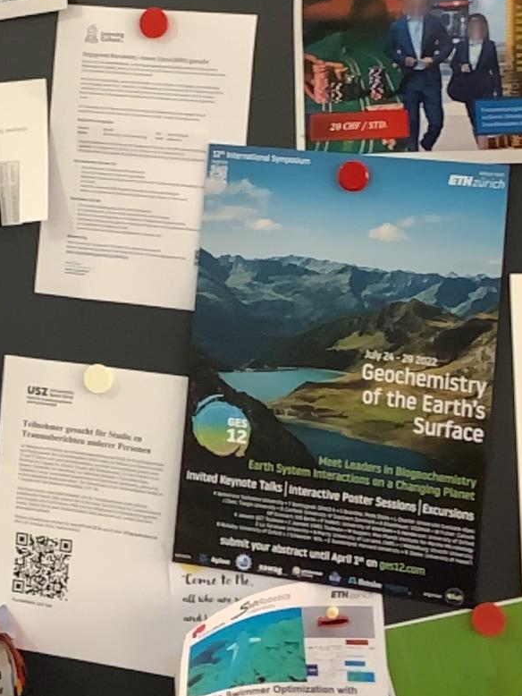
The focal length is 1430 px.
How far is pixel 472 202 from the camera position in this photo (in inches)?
52.6

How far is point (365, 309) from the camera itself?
138 cm

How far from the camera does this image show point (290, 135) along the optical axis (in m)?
1.38

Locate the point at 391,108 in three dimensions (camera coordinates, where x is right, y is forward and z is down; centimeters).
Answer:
(12, 134, -23)

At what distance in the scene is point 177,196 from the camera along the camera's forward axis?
55.6 inches

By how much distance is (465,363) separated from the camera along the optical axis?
1364 millimetres

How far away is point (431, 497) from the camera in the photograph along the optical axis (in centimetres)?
138

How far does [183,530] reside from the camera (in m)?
1.43

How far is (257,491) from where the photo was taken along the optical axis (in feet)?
4.63

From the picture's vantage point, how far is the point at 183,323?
1.42m
